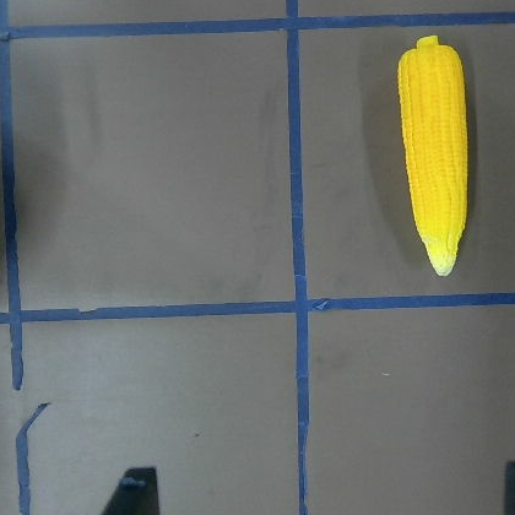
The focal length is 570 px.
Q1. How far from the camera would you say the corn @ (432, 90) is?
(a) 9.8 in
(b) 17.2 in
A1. b

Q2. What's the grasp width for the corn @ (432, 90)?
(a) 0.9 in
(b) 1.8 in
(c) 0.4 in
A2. b

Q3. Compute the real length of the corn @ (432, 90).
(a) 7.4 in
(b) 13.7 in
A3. a

